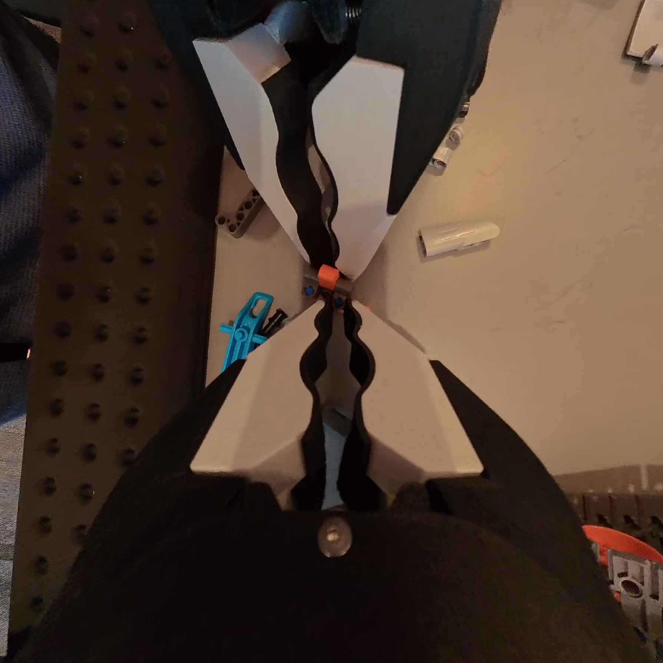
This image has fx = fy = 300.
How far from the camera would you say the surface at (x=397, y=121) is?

I'd say 7.4 cm.

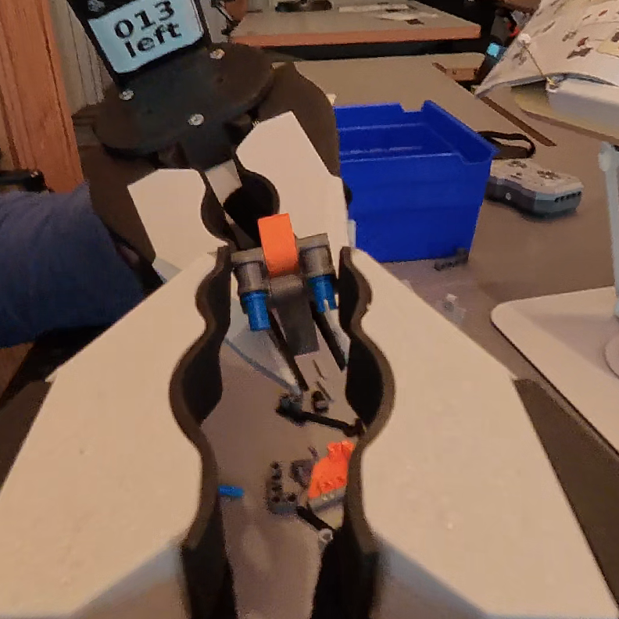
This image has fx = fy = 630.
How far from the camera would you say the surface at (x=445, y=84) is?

I'd say 149.3 cm.

